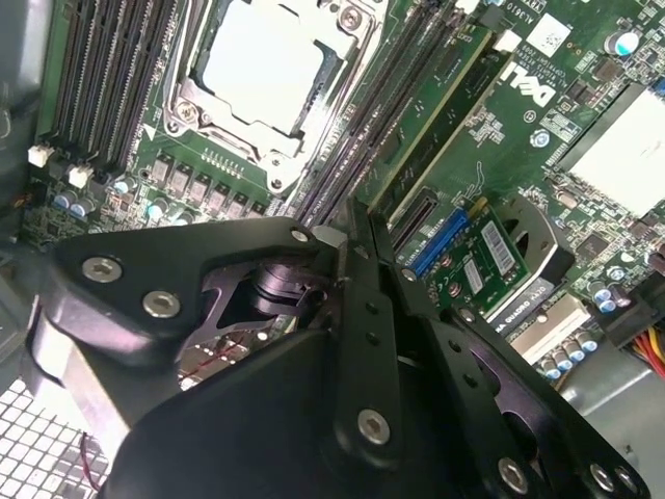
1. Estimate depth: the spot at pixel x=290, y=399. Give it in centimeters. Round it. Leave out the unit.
7
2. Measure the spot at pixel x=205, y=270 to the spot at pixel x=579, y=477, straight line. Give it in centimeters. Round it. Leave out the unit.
9
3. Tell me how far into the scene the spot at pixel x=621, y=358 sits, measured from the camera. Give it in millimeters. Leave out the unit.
224
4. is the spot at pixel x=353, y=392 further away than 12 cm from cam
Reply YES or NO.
NO
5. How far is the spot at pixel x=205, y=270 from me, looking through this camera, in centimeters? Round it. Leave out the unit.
9
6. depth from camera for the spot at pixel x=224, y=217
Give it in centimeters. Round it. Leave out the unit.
22
